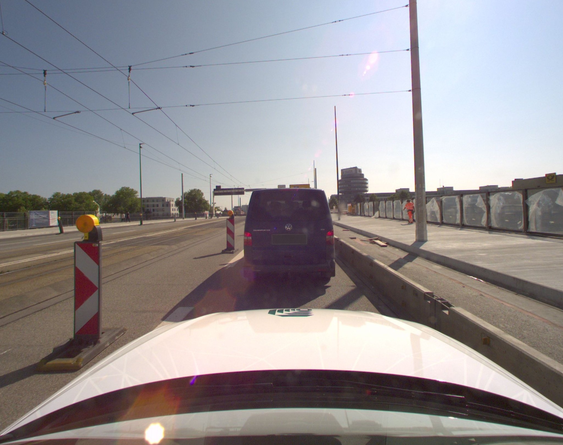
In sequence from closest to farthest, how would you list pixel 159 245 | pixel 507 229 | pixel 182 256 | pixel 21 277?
1. pixel 21 277
2. pixel 182 256
3. pixel 159 245
4. pixel 507 229

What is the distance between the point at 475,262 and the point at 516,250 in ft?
7.26

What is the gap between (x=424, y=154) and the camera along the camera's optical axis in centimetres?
1018

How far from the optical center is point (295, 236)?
17.0 ft

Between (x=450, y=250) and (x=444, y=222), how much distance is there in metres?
10.0

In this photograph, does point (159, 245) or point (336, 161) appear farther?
point (336, 161)

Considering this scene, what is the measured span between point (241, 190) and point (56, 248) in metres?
68.0

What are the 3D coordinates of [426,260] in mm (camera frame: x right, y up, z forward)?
(4358, -1106, 8028)

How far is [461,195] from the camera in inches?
576

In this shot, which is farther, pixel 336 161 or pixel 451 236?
pixel 336 161

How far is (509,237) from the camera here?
9712 mm

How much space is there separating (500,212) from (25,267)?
17.4 meters

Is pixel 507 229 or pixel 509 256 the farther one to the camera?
pixel 507 229

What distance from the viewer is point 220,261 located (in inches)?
309

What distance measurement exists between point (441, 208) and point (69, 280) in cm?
1822

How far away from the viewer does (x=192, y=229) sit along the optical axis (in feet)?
62.4

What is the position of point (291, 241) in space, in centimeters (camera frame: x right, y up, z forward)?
(20, -35, 516)

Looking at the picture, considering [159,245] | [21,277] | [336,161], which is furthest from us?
[336,161]

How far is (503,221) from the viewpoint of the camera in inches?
473

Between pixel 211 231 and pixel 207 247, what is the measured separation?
20.9 feet

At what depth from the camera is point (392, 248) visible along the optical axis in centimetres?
1029

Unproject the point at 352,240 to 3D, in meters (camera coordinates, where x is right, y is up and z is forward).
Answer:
(3.34, -0.81, 12.57)

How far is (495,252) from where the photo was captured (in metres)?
7.35
